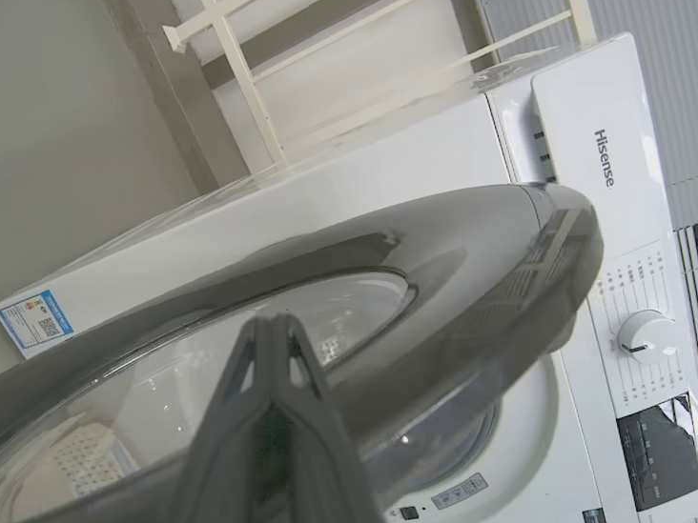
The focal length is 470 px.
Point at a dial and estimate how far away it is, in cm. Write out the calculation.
Pixel: (648, 336)
Edges: (625, 321), (675, 354)
Apparent size = sqrt((675 - 625)**2 + (354 - 321)**2) = 60 px
Actual size ~ 5.7 cm
Depth = focal length * actual size / apparent size = 470 * 5.7 / 60 = 44.6 cm
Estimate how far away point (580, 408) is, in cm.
47.7
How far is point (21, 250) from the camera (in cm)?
68.3
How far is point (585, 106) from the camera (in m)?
0.381
